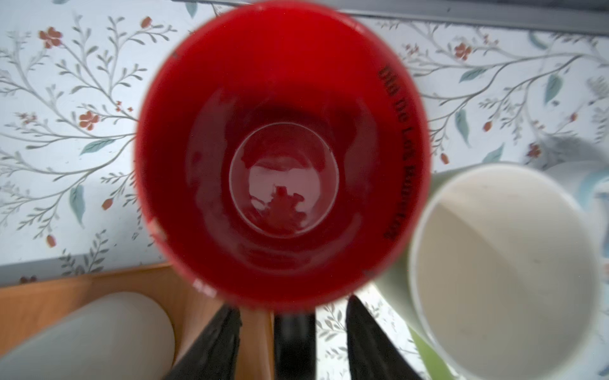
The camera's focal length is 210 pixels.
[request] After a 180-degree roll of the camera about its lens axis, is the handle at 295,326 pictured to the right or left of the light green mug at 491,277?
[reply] right
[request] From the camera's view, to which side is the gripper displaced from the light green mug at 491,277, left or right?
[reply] left
